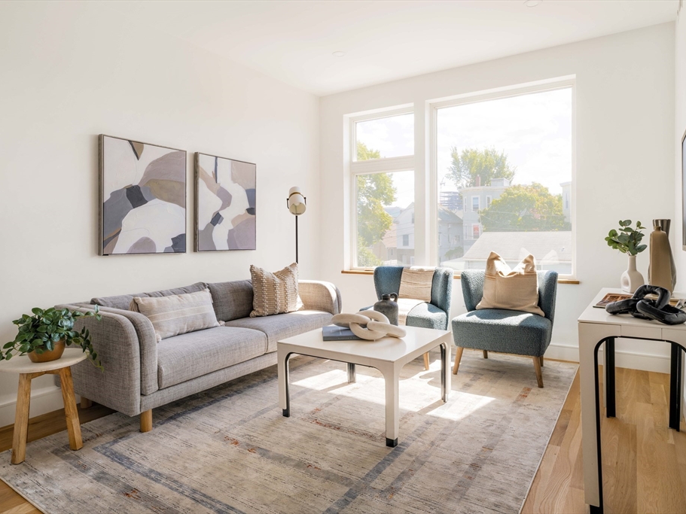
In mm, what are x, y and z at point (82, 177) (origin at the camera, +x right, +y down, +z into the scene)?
(-1771, -544, 3116)

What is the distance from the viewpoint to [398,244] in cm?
492

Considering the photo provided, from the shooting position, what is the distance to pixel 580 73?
12.5 ft

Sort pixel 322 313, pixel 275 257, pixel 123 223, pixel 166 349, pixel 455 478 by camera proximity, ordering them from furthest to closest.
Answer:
pixel 275 257, pixel 322 313, pixel 123 223, pixel 166 349, pixel 455 478

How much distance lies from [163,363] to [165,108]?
6.93 ft

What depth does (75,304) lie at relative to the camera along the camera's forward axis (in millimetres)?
2920

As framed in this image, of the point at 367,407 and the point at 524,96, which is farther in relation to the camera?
the point at 524,96

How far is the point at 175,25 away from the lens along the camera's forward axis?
350 cm

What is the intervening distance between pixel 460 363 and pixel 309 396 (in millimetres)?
1403

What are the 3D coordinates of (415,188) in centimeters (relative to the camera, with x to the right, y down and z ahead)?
(77, -72, 470)

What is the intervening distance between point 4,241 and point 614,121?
4.51 m

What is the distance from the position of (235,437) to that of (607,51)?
161 inches

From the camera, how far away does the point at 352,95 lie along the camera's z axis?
5.09 meters

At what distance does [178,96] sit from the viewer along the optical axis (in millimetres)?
3739

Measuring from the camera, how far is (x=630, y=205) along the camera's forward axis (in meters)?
3.62

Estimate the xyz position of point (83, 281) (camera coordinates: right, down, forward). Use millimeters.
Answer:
(-1774, 170, 3139)

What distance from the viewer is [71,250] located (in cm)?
307

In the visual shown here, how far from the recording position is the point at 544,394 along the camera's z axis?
302 cm

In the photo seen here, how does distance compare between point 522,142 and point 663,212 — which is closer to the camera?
point 663,212

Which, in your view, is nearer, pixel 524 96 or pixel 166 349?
pixel 166 349

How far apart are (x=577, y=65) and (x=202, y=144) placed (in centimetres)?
333

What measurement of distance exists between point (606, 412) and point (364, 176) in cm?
345

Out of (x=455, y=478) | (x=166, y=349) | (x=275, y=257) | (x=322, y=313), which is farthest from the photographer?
(x=275, y=257)
